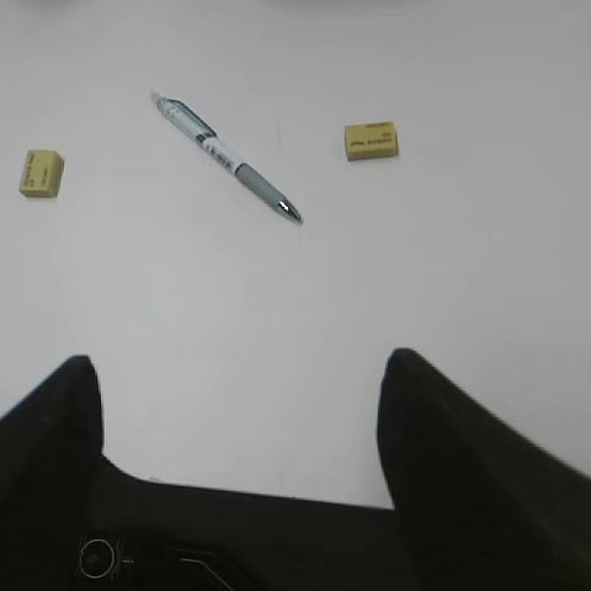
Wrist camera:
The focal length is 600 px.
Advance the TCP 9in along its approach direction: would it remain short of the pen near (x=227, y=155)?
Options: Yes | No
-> Yes
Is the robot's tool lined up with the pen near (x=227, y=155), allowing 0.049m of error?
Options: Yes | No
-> Yes
